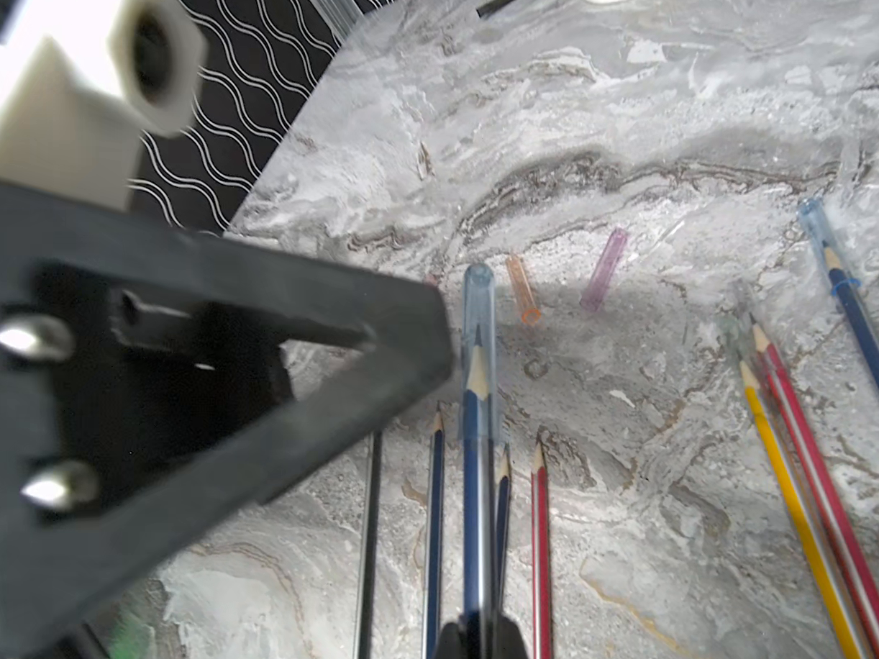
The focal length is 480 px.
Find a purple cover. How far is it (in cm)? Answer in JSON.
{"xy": [604, 270], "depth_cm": 27.0}
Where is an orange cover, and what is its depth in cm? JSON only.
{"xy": [523, 289], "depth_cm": 29.3}
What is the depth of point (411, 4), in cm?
60.7
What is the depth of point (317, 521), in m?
0.291
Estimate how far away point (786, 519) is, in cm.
17.8
